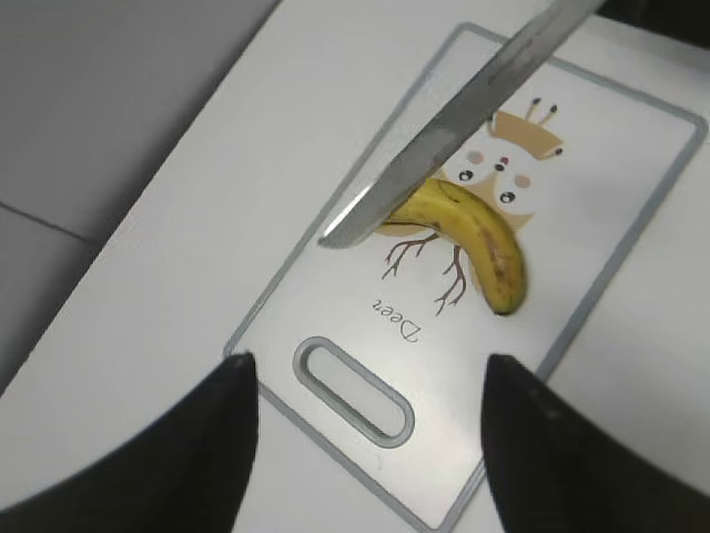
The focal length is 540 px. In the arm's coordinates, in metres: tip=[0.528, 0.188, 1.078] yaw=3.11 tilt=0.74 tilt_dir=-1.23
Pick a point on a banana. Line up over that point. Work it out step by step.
Banana: pixel (442, 205)
Spot straight below the gripper: (493, 423)
Error right in the image ≈ -0.022 m
Error up in the image ≈ 0.150 m
Image right, in the arm's axes = (cos(yaw), sin(yaw)) = (cos(3.11), sin(3.11)) = (-1.000, 0.032)
Image up, in the arm's axes = (-sin(yaw), cos(yaw)) = (-0.032, -1.000)
Move = error right × image right + error up × image up = -0.022 × (-1.000, 0.032) + 0.150 × (-0.032, -1.000) = (0.017, -0.151) m
Target = tip + move = (0.528, 0.188) + (0.017, -0.151) = (0.545, 0.037) m
Distance to move = √(0.017² + (-0.151)²) = 0.152 m
Lined up before the move (within 0.02 m)? 0.152 ≥ 0.02, so no
